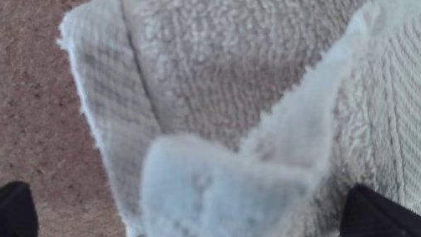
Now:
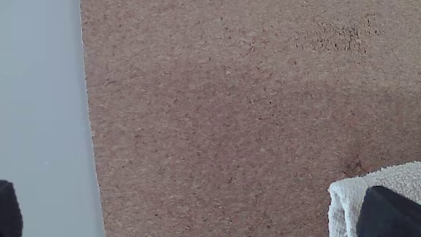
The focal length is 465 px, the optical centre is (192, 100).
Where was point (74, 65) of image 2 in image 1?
out of view
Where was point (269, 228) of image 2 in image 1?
[36, 97]
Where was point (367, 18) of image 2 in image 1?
out of view
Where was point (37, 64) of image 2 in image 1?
out of view
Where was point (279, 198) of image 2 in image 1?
[41, 45]
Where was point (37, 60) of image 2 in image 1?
out of view
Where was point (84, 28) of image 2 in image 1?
out of view
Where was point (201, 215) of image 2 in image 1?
out of view
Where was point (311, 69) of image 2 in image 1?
out of view
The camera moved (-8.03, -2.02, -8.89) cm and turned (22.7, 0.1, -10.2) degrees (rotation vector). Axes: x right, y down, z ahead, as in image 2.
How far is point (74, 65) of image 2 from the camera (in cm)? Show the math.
In image 1: out of view, so can't triangulate
Estimated depth ~ 21.4 cm
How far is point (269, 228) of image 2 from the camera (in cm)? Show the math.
In image 1: (36, 97)
Lens distortion: too large to triangulate
Estimated depth ~ 20.0 cm
